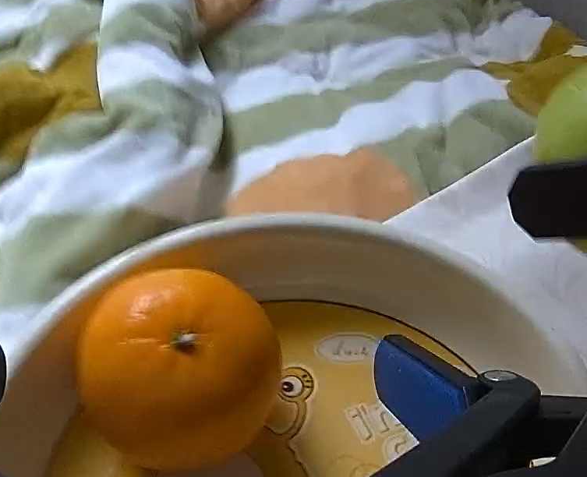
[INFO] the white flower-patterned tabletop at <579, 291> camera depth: 23.5 cm
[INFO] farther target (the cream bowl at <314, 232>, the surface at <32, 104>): the surface at <32, 104>
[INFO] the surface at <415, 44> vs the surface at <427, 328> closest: the surface at <427, 328>
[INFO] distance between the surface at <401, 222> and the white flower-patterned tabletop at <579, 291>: 9.0 cm
